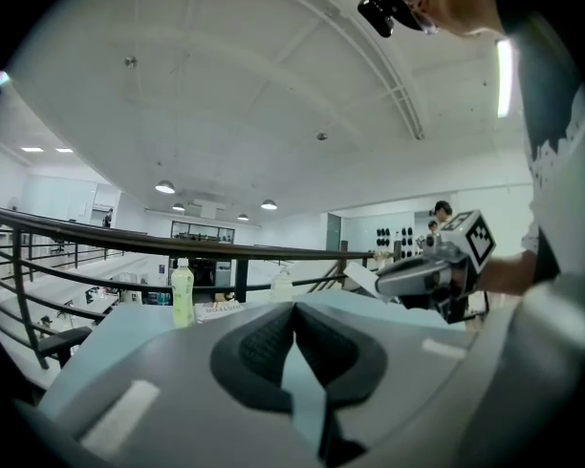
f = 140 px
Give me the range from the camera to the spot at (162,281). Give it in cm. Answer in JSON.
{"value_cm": 620}

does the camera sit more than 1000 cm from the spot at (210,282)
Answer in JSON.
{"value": false}

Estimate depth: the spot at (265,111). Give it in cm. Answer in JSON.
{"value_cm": 271}

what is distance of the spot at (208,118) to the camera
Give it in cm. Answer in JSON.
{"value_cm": 272}

